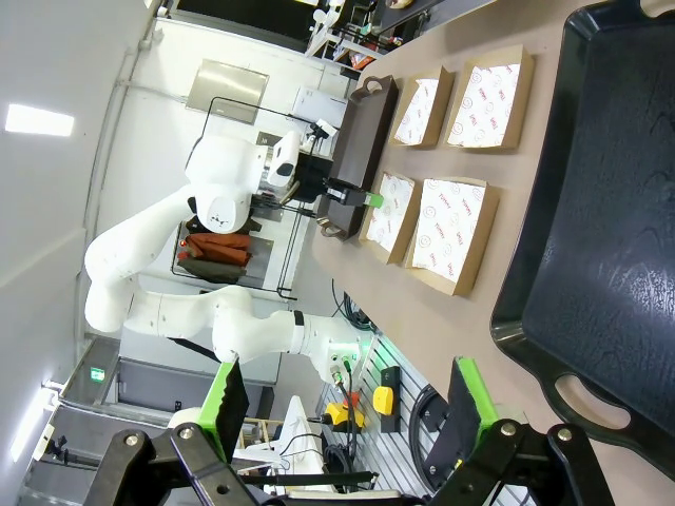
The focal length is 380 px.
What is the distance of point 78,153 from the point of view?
284.3 cm

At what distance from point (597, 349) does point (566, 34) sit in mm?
328

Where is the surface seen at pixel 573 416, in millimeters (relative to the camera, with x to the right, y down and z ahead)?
(189, 125, 250)

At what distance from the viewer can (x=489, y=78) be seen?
474 millimetres

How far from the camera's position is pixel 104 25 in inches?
95.58

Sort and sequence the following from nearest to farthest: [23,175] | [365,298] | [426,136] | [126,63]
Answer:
[426,136]
[365,298]
[23,175]
[126,63]

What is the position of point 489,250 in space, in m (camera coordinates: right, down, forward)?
(0.184, -0.014, 0.441)

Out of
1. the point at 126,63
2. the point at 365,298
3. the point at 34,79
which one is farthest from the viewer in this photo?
the point at 126,63

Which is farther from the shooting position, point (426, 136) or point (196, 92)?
point (196, 92)

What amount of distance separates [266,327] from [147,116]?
3768 millimetres

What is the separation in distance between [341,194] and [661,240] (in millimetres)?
510

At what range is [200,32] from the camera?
11.838 feet

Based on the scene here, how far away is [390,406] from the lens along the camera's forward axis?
787 mm

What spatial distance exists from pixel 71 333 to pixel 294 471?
12.211 feet

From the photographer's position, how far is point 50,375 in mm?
2932

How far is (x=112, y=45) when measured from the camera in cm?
274.6

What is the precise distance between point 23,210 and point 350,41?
2.92 meters

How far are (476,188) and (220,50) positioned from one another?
4271mm

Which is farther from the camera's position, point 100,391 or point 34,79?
point 100,391

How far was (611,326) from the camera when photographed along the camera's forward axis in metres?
0.26

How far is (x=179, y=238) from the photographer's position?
400.1 cm

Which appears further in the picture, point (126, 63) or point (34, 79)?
point (126, 63)

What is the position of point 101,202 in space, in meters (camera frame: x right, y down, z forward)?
(-2.660, -0.663, 3.695)
